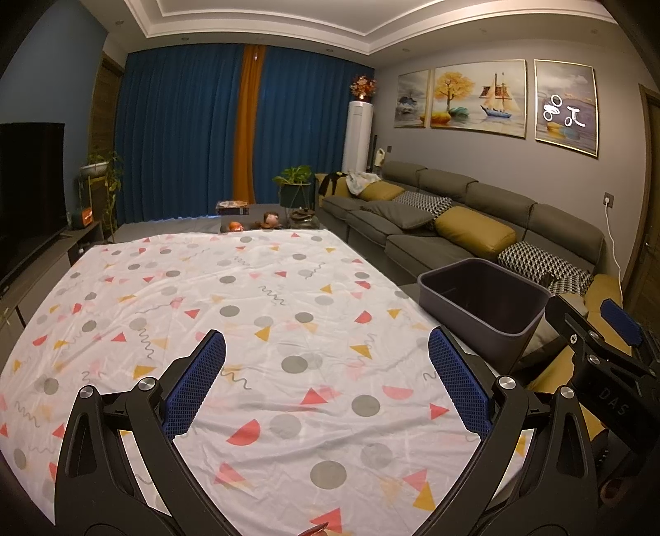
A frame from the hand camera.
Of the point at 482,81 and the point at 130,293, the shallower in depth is the point at 130,293.
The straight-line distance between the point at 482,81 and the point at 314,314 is 2679 mm.
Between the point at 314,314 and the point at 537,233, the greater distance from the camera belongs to the point at 537,233.
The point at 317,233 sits 770 mm from the camera.
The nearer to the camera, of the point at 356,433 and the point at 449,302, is the point at 356,433.
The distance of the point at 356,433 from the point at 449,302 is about 259 mm.
